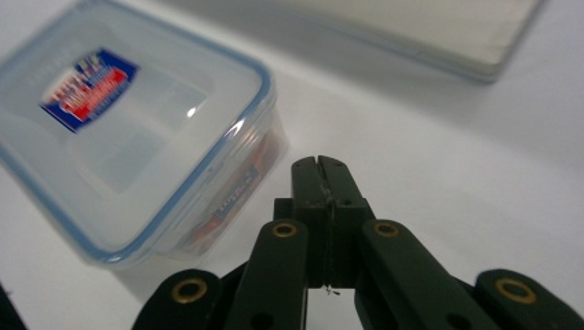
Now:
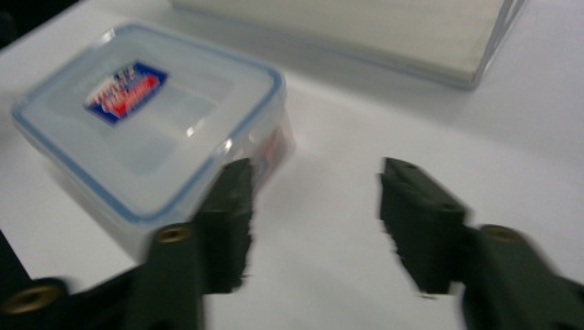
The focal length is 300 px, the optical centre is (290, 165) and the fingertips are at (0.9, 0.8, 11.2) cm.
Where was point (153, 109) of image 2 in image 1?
[122, 111]
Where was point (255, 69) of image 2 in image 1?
[240, 64]
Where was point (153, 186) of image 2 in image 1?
[122, 211]
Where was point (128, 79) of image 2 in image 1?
[92, 71]
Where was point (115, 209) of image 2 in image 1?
[76, 241]
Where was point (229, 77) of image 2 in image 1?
[209, 73]
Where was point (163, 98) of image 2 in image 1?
[132, 97]
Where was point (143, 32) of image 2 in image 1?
[110, 7]
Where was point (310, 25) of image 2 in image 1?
out of view
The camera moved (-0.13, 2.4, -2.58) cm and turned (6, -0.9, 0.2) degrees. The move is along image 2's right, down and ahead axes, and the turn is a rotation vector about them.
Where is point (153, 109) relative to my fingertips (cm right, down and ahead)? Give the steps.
In image 1: (122, 111)
Lens distortion: small
Without the rotation = (122, 111) rotated by (-6, 0.9, -0.2) degrees = (130, 144)
Parallax in y = 144 - 109 = 35 px
Pixels from centre = 144 - 165 = -21 px
Depth = (focal length · move down - pixels from centre · move ahead) / parallax = (300 · 2.4 - (-21) · (-2.58)) / 35 = (720 - 54.18) / 35 = 665.82 / 35 = 19.0 cm
Right of the camera = (x - centre x) · depth / focal length = (153 - 290) · 19.0 / 300 = -8.7 cm
Down from the camera = (y - centre y) · depth / focal length = (109 - 165) · 19.0 / 300 = -3.5 cm
Offset = (right, down, depth) - fingertips = (-8.7, -3.5, 19.0) - (0.9, 0.8, 11.2) = (-9.6, -4.3, 7.8) cm
Would closing now pinch that exact spot? no
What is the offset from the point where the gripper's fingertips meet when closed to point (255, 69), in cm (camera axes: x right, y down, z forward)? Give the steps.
In image 1: (240, 64)
Lens distortion: small
Without the rotation = (240, 64) rotated by (-6, 0.9, -0.2) degrees = (246, 98)
Parallax in y = 98 - 69 = 29 px
Pixels from centre = 98 - 165 = -67 px
Depth = (focal length · move down - pixels from centre · move ahead) / parallax = (300 · 2.4 - (-67) · (-2.58)) / 29 = (720 - 172.86) / 29 = 547.14 / 29 = 18.9 cm
Right of the camera = (x - centre x) · depth / focal length = (255 - 290) · 18.9 / 300 = -2.2 cm
Down from the camera = (y - centre y) · depth / focal length = (69 - 165) · 18.9 / 300 = -6.0 cm
Offset = (right, down, depth) - fingertips = (-2.2, -6.0, 18.9) - (0.9, 0.8, 11.2) = (-3.1, -6.8, 7.7) cm
Would closing now pinch that exact spot? no
